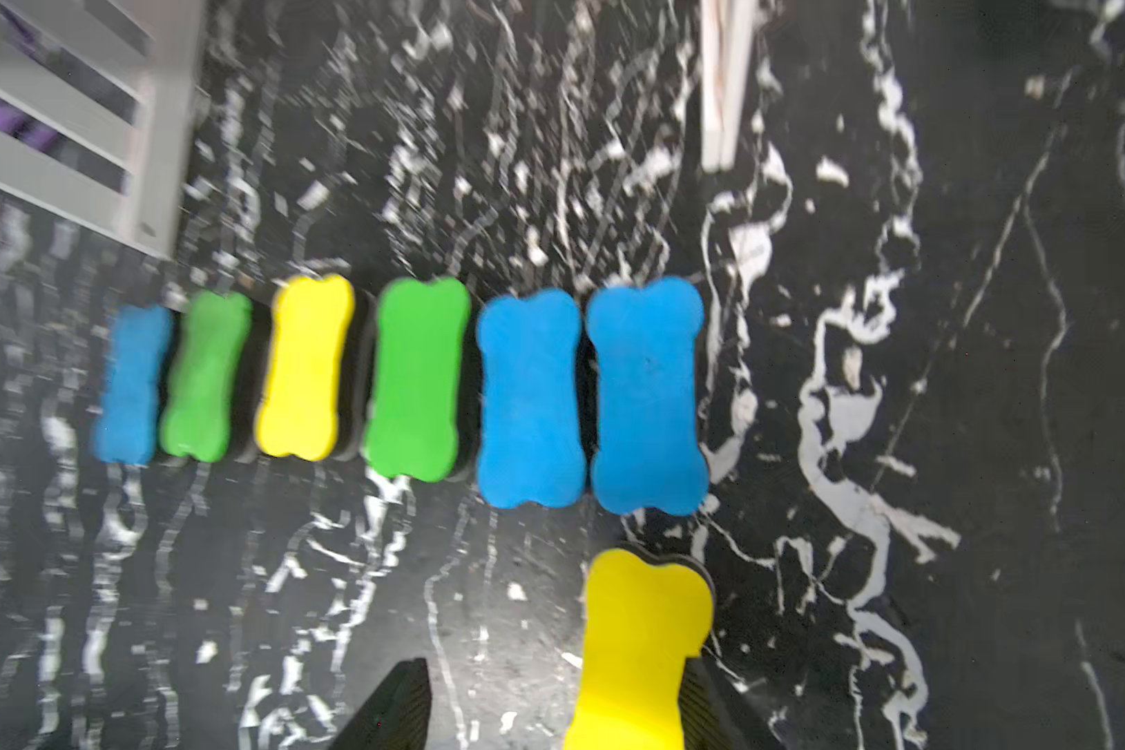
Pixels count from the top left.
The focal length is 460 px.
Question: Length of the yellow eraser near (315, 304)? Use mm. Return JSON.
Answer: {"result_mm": 69}

